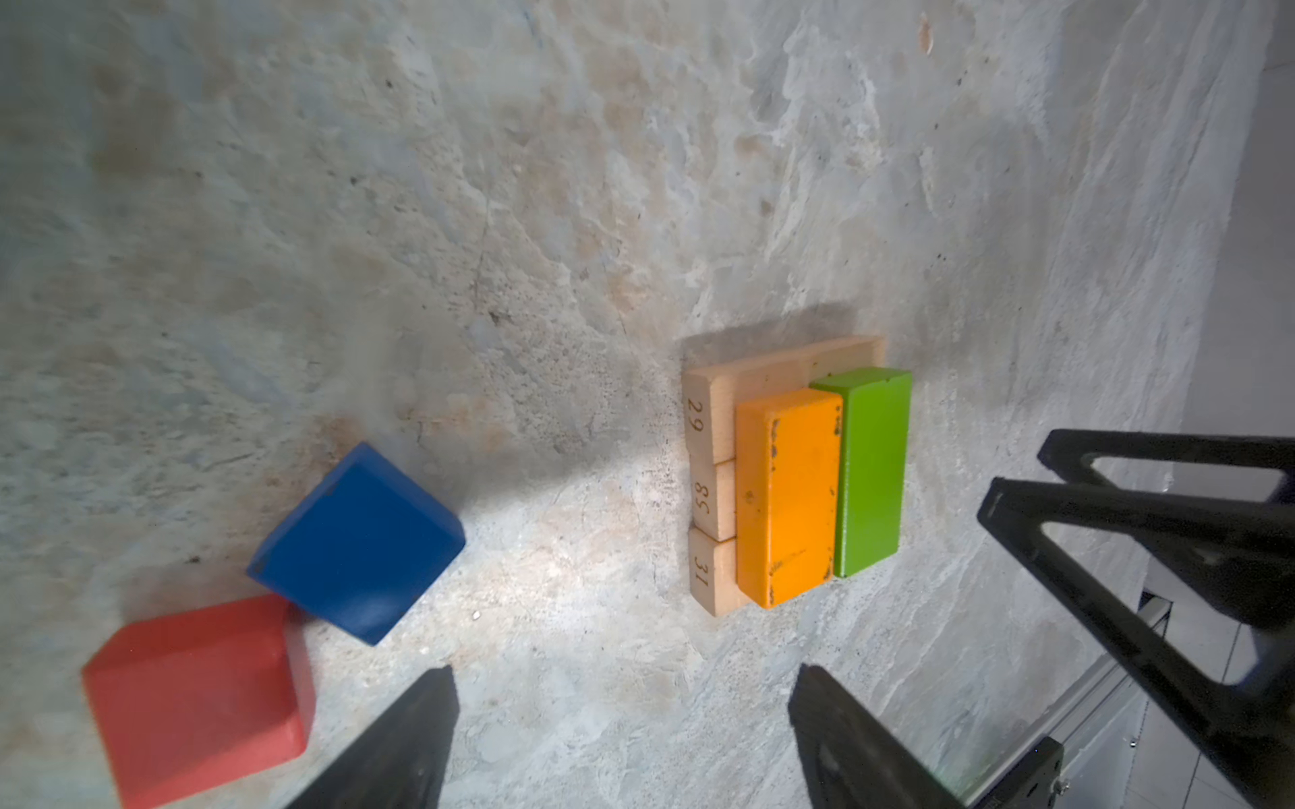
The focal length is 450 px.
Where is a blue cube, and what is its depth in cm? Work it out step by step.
Location: (357, 543)
Endpoints: (303, 502), (415, 601)
Span in pixels = √((415 − 303)² + (601 − 502)²) = 149 px
True span ≈ 3.0 cm
Depth = focal length × true span / span in pixels = 450 × 3.0 / 149 = 9.1 cm
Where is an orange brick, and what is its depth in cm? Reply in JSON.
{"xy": [787, 496], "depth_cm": 13.0}
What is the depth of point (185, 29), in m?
0.079
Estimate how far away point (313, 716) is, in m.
0.108
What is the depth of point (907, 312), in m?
0.181
